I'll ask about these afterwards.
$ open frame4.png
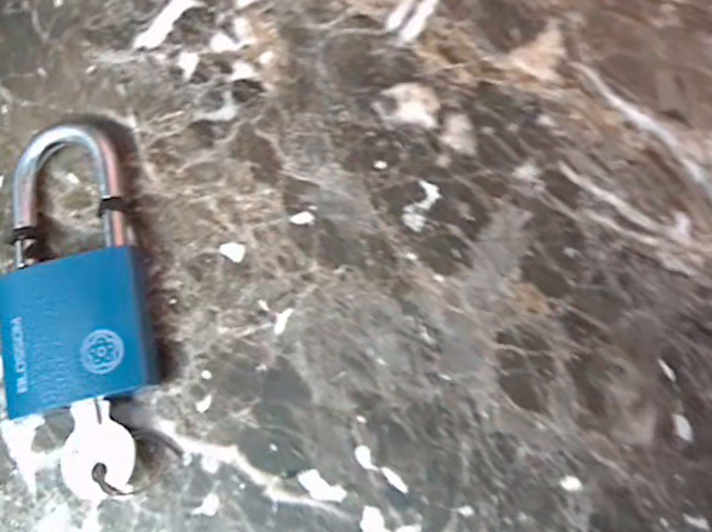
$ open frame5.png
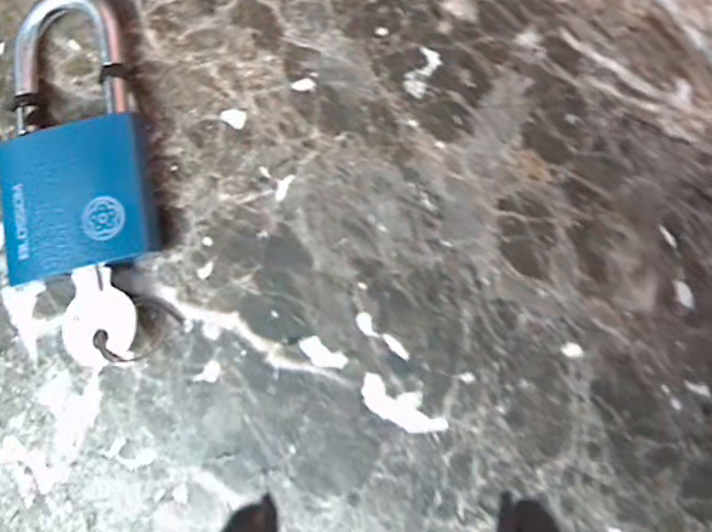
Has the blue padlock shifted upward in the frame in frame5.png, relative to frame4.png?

yes

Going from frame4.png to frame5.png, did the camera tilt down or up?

down

